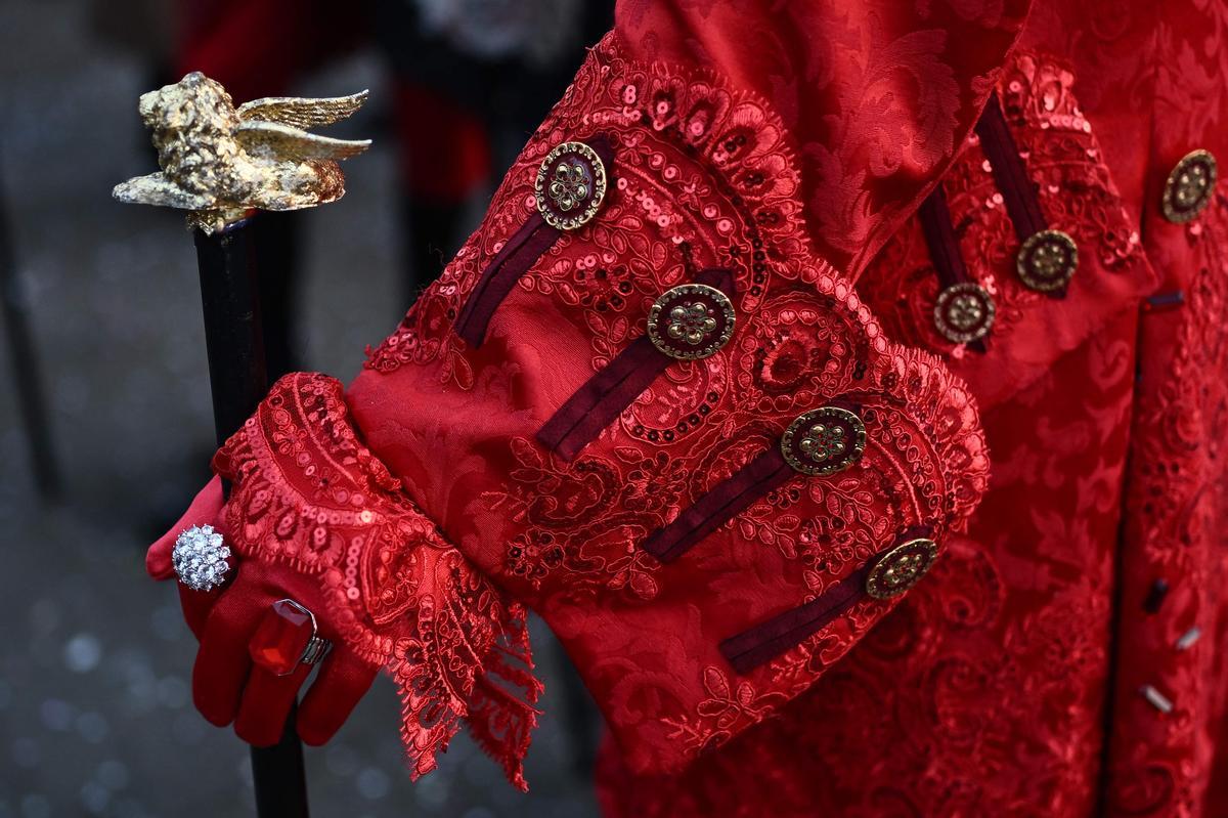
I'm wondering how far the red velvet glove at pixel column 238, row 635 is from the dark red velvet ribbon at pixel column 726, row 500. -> A straight line from the dark red velvet ribbon at pixel column 726, row 500 to the red velvet glove at pixel column 238, row 635 would be 7.4 inches long.
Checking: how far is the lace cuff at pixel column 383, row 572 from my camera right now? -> In this image, the depth of the lace cuff at pixel column 383, row 572 is roughly 26.1 inches.
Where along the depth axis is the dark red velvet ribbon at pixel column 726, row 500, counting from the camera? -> The dark red velvet ribbon at pixel column 726, row 500 lies at roughly 27.6 inches from the camera.
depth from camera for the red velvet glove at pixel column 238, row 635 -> The estimated depth of the red velvet glove at pixel column 238, row 635 from the camera is 26.5 inches.
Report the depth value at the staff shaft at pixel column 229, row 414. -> The staff shaft at pixel column 229, row 414 is at a depth of 28.4 inches.
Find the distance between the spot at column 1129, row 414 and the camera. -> In this image, the depth of the spot at column 1129, row 414 is roughly 30.6 inches.
